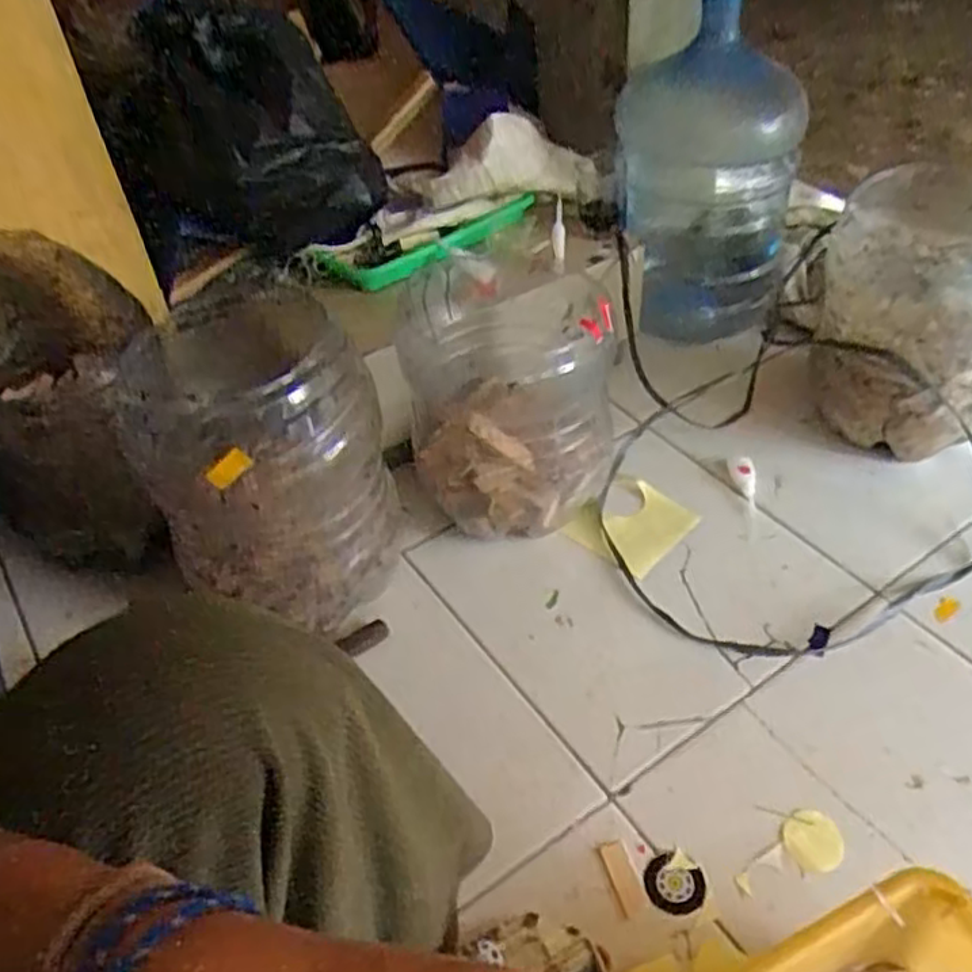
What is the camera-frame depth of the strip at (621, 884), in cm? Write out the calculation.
Edge pixels: (608, 841), (636, 916)
Physical size across the line of sight ≈ 7.2 cm
Apparent size = sqrt((636 - 608)^2 + (916 - 841)^2) = 80 px
Focal length ≈ 840 px
Depth = focal length * physical size / apparent size = 840 * 7.2 / 80 = 75.6 cm
